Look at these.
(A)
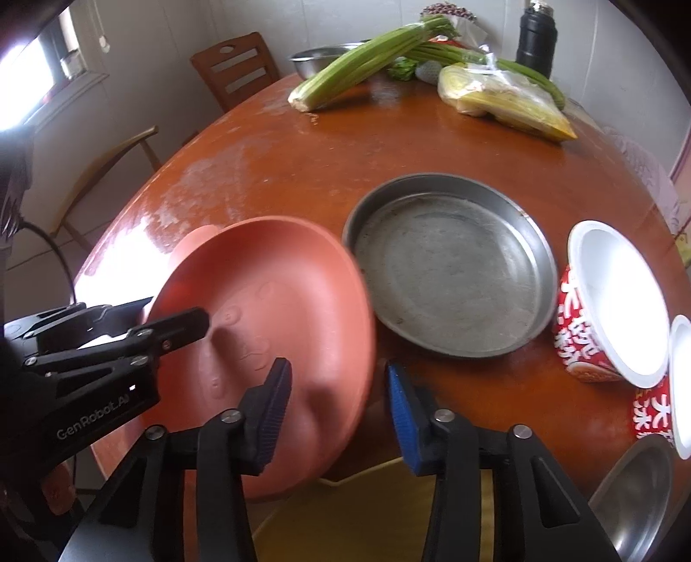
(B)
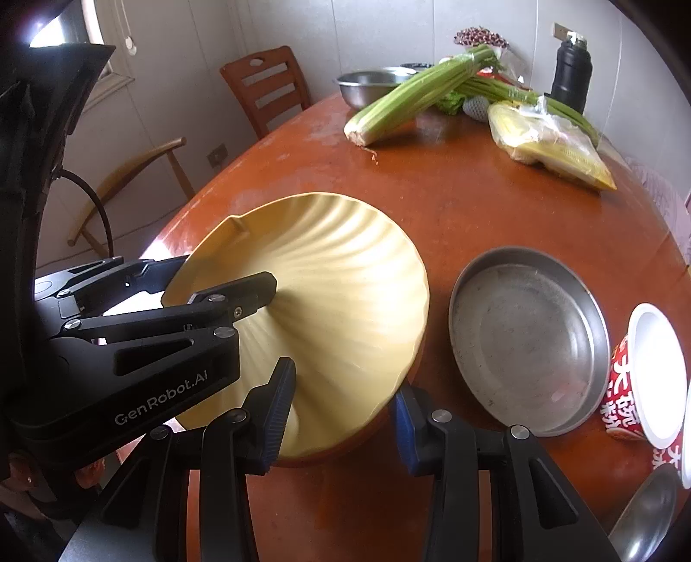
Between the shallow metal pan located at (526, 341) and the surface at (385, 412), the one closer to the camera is the surface at (385, 412).
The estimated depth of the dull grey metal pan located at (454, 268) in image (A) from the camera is 6.3 inches.
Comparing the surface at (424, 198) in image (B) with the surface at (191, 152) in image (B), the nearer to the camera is the surface at (424, 198) in image (B).
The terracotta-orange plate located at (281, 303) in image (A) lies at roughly 6.0 inches from the camera.
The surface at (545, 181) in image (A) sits 8.1 inches from the camera.
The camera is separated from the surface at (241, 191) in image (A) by 8.9 inches.
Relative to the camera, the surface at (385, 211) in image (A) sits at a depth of 7.2 inches.
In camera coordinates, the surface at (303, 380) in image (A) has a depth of 5.1 inches.
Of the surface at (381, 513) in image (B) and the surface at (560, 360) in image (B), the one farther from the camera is the surface at (560, 360) in image (B).
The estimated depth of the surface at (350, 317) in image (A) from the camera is 5.0 inches.
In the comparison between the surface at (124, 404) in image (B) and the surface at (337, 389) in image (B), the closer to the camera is the surface at (124, 404) in image (B).
